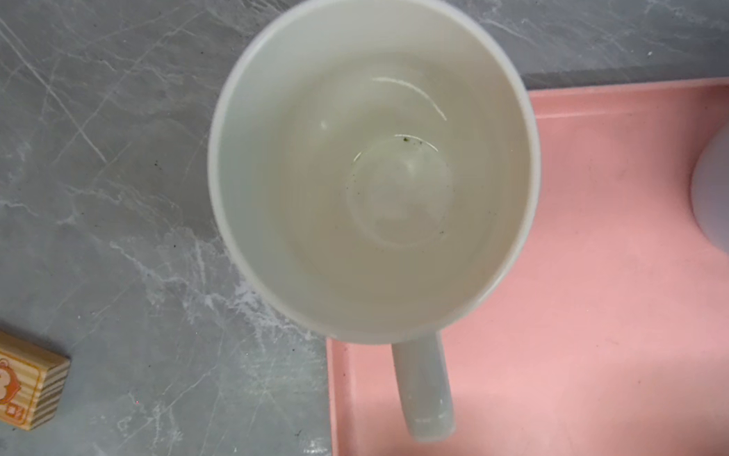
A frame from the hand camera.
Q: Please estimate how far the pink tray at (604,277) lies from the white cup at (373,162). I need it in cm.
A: approx. 11.7 cm
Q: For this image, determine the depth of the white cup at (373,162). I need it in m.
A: approx. 0.213 m
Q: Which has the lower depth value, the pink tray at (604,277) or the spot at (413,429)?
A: the spot at (413,429)
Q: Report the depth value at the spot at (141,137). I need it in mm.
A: approx. 239 mm
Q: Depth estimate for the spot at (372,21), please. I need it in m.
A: approx. 0.124 m
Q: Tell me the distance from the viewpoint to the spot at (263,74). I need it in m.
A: approx. 0.126 m
